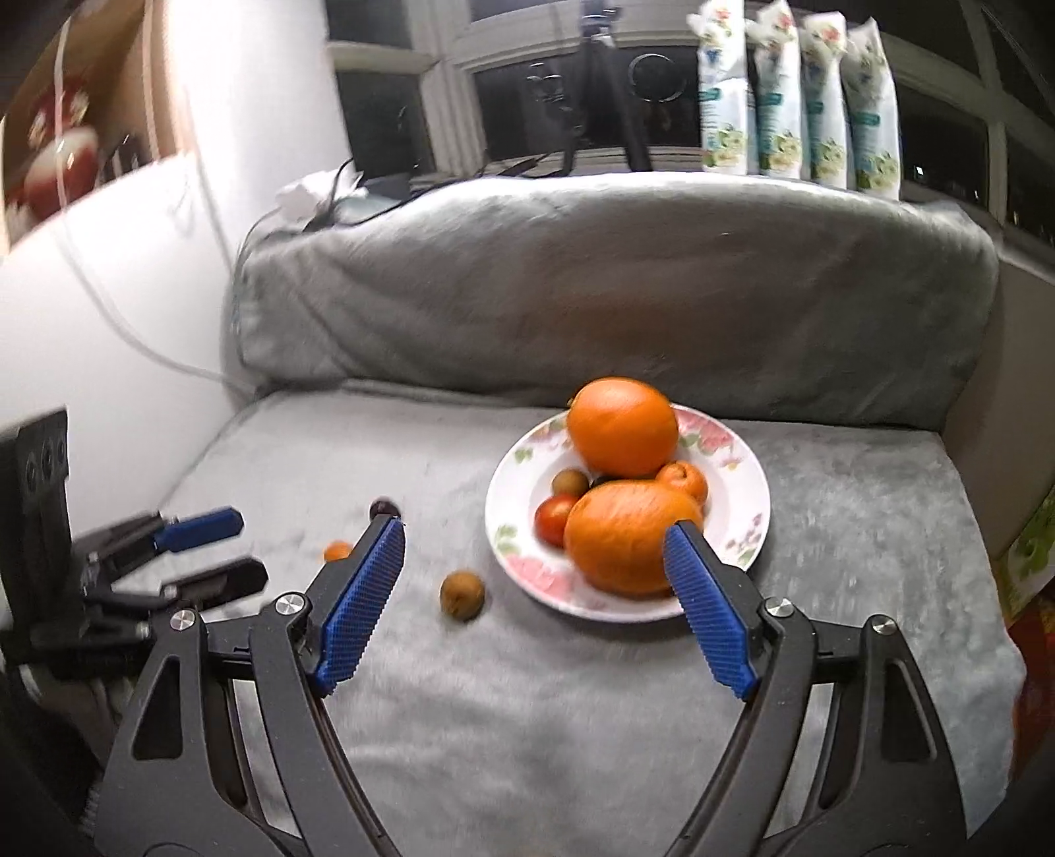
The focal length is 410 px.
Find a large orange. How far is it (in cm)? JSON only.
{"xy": [620, 420], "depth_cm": 24.3}
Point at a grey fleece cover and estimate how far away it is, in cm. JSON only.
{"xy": [521, 730], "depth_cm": 15.8}
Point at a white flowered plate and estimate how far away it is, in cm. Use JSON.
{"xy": [738, 501], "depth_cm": 22.9}
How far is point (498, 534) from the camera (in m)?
0.236
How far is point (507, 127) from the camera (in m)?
0.916
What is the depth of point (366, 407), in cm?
43.0
